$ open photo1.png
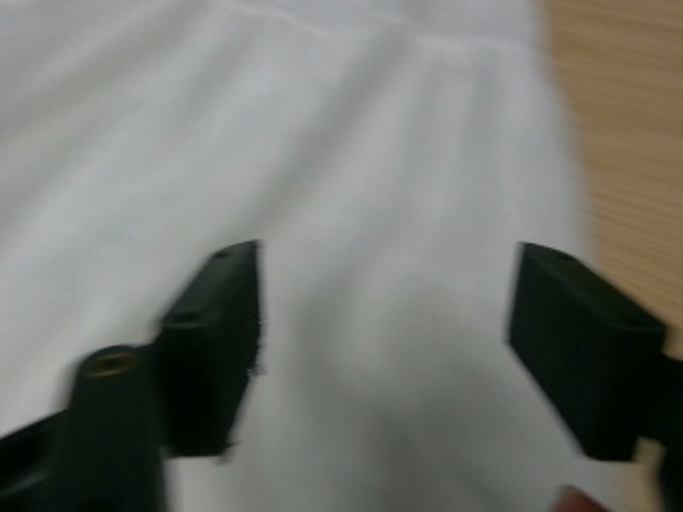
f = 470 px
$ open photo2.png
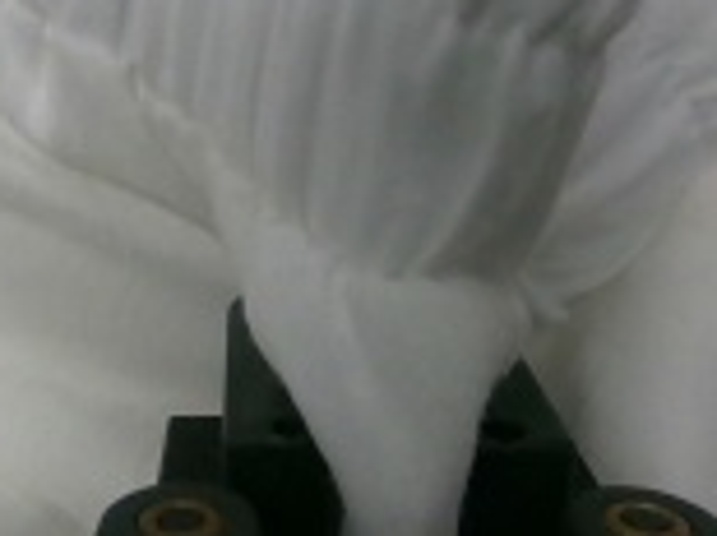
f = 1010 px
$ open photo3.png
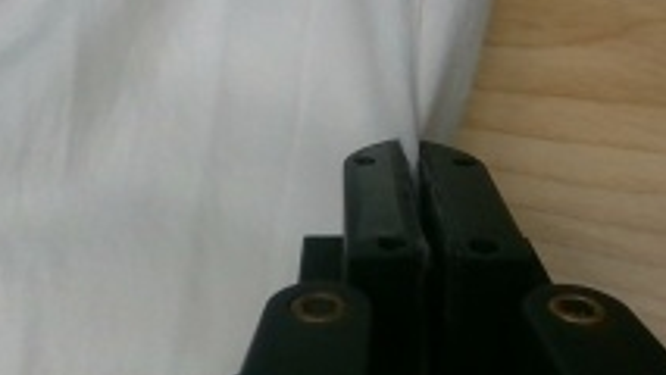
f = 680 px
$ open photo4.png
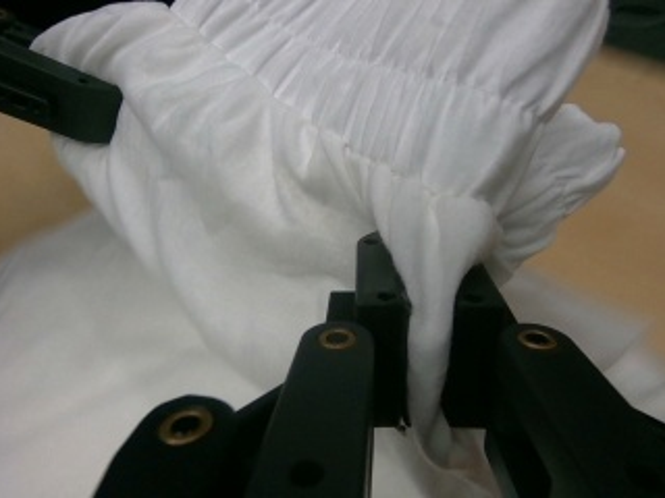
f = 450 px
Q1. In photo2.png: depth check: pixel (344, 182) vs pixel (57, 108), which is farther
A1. Pixel (57, 108).

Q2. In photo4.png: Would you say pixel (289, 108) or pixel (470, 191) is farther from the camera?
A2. That's pixel (289, 108).

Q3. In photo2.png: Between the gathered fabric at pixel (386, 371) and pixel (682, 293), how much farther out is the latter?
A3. It's 33 mm farther away.

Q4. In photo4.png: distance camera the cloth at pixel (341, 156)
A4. Around 104 mm.

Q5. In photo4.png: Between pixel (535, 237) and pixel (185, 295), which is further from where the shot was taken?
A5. Pixel (185, 295) lies farther out.

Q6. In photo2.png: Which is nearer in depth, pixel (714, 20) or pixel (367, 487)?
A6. Should be pixel (367, 487).

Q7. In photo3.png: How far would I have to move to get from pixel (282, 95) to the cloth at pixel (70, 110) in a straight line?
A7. Roughly 52 mm in a straight line.

